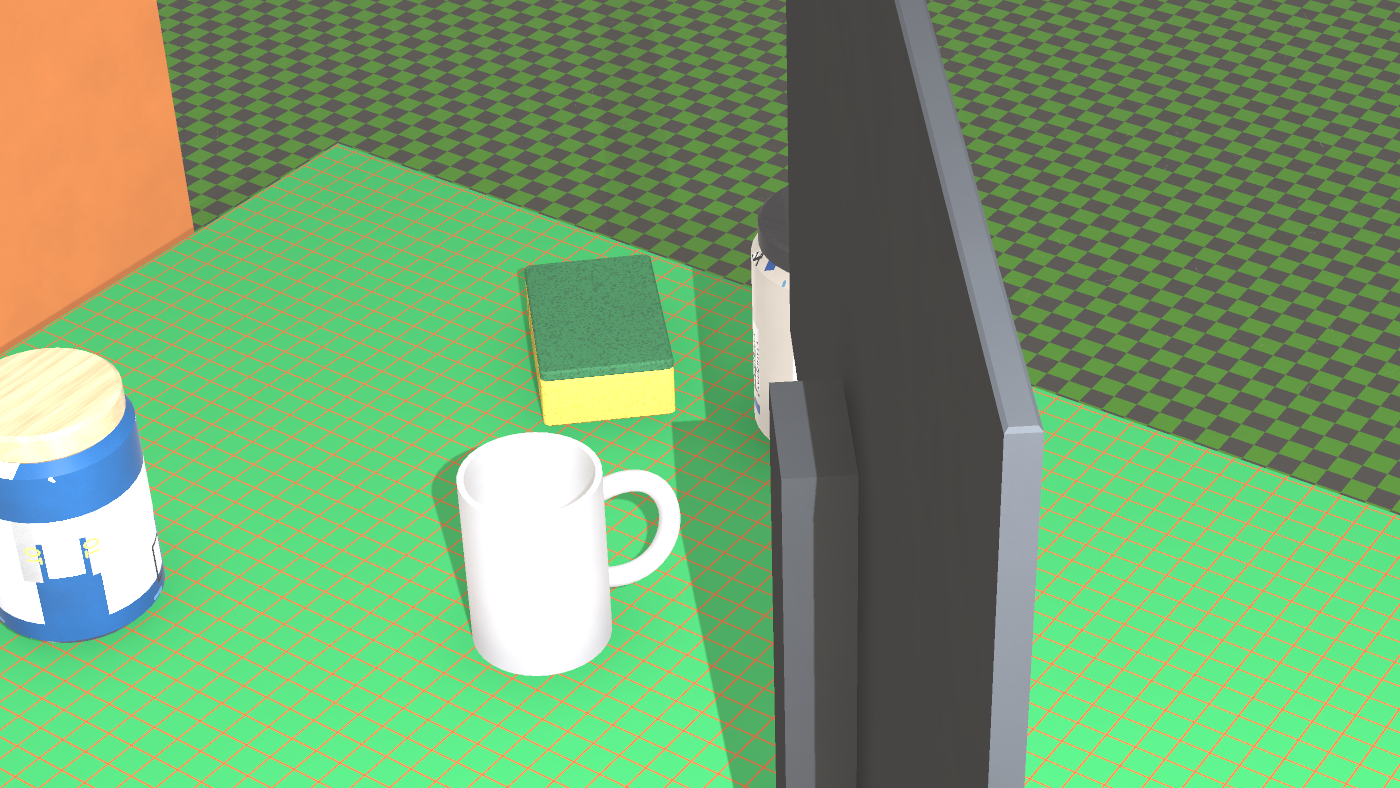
Judge whether the jar seen at (x=72, y=500) lies more than 82cm away from the camera.
Yes
Checking: how far is the sponge seen at (x=599, y=340) from my camera right now?
Looks like 135.7cm.
Measure the sponge seen at (x=599, y=340) to the spot at (x=930, y=147), straight line.
My estimate is 75.1cm.
From this vantage point, how far off is the spot at (x=259, y=289)?
Maybe 147.3cm.
In terms of distance to the camera, which is greater: the spot at (x=604, y=333) or the spot at (x=821, y=691)?
The spot at (x=604, y=333) lies farther out.
Would the mug seen at (x=550, y=555) be farther from the viewpoint than the spot at (x=930, y=147)?
Yes
Depth to the spot at (x=1025, y=412), please.
Somewhere near 52.1cm.
